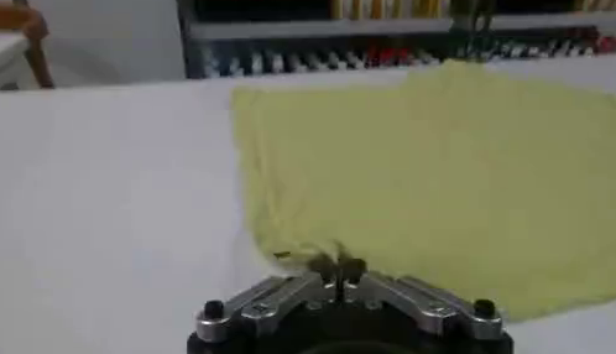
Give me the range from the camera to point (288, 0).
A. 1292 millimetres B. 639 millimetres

A

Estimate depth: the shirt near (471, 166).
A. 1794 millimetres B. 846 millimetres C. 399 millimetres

C

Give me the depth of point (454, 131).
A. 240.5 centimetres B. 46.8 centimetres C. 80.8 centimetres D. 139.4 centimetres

B

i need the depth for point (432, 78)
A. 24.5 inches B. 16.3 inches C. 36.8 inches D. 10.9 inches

A

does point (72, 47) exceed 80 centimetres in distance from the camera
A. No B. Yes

B

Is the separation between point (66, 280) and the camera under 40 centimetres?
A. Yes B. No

A

